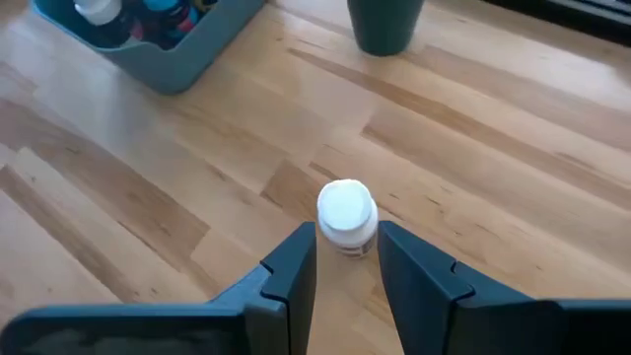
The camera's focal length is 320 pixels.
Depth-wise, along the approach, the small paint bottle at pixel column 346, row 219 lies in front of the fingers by 4 cm.
